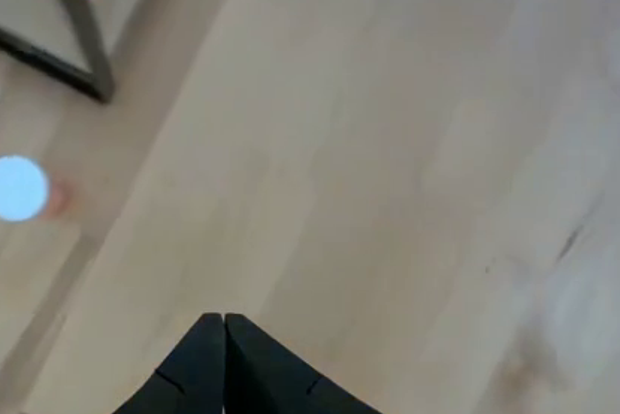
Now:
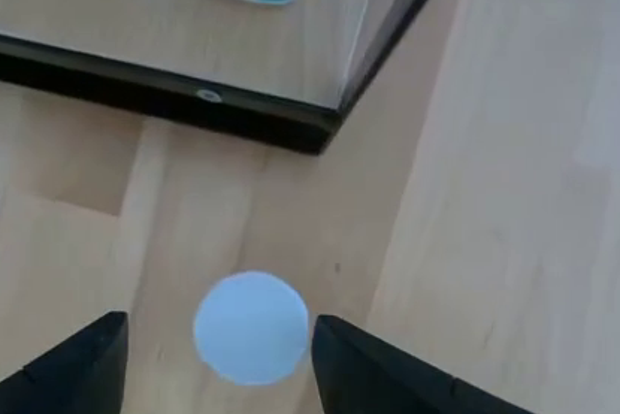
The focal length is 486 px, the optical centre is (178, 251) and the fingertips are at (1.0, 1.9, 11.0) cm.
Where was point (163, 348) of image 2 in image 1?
out of view
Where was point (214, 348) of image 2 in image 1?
out of view
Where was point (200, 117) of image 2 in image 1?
[33, 60]
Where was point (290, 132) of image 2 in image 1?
[86, 85]
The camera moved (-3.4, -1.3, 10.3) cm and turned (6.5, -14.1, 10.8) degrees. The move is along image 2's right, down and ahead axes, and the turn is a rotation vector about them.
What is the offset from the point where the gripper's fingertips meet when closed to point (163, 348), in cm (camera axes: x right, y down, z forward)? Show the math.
In image 1: out of view, so can't triangulate
Estimated depth ~ 17.9 cm
Right of the camera = (x - centre x) * depth / focal length = (163 - 178) * 17.9 / 486 = -0.6 cm
Down from the camera = (y - centre y) * depth / focal length = (348 - 251) * 17.9 / 486 = 3.6 cm
From the fingertips = (right, down, depth) - fingertips = (-0.6, 3.6, 17.9) - (1.0, 1.9, 11.0) = (-1.6, 1.7, 6.9) cm
Between the fingers? no
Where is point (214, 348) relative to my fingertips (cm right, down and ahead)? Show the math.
In image 1: out of view, so can't triangulate
Estimated depth ~ 11.5 cm
Right of the camera = (x - centre x) * depth / focal length = (214 - 178) * 11.5 / 486 = 0.9 cm
Down from the camera = (y - centre y) * depth / focal length = (348 - 251) * 11.5 / 486 = 2.3 cm
From the fingertips = (right, down, depth) - fingertips = (0.9, 2.3, 11.5) - (1.0, 1.9, 11.0) = (-0.1, 0.4, 0.5) cm
Between the fingers? yes
